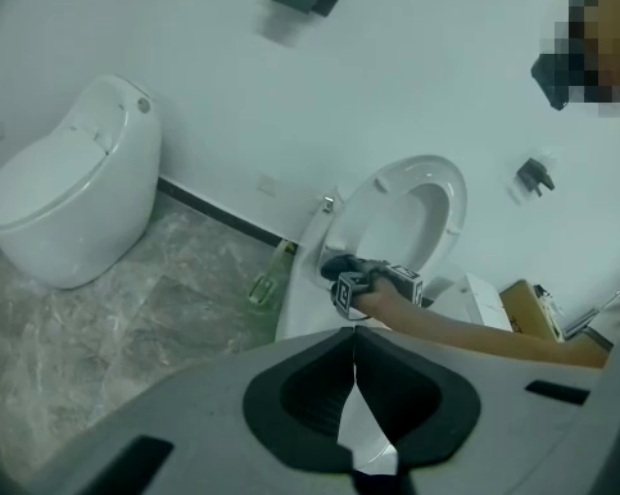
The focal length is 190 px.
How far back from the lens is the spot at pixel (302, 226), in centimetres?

It's 95.7 centimetres away.

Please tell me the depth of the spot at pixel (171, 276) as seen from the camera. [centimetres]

The camera is 76.3 centimetres from the spot at pixel (171, 276).

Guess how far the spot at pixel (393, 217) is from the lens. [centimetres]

Maybe 46.6 centimetres.

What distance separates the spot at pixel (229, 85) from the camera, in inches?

Roughly 22.7 inches from the viewpoint.

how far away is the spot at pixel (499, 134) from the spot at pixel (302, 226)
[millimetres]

I get 965 millimetres.

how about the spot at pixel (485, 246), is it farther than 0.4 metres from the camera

yes

